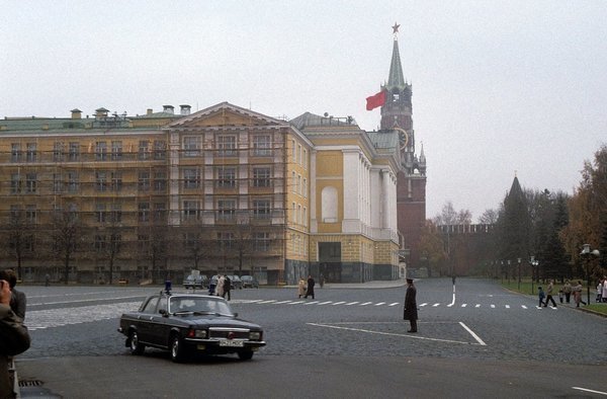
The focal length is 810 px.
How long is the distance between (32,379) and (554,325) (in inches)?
847

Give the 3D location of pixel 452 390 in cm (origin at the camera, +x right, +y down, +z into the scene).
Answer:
(237, 303, 1280)

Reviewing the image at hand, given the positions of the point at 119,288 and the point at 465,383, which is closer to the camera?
the point at 465,383

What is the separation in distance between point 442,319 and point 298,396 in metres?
21.8

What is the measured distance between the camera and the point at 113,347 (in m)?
20.1

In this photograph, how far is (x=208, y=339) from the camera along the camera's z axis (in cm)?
1641

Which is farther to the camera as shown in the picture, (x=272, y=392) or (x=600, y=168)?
(x=600, y=168)

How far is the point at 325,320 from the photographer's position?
3117cm

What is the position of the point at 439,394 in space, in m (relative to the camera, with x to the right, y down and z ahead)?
(2.08, 2.98, 12.31)

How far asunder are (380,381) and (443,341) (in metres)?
8.94

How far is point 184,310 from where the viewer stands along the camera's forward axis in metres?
17.7

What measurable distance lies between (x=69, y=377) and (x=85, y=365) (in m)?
1.97

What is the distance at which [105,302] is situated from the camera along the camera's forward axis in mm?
44938

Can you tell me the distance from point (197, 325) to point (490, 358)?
21.6 ft

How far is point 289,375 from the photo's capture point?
48.0ft

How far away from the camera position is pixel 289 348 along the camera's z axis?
65.3ft

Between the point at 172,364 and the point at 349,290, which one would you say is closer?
the point at 172,364

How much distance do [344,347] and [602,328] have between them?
44.1 ft

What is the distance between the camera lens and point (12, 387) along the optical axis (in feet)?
24.0

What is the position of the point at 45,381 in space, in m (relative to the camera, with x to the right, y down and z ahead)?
(-4.50, 3.16, 14.03)

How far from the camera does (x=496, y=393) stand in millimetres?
12523

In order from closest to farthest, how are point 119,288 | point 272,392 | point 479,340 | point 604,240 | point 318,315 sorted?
point 272,392 < point 479,340 < point 318,315 < point 604,240 < point 119,288

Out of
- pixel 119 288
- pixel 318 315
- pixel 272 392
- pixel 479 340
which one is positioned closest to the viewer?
pixel 272 392
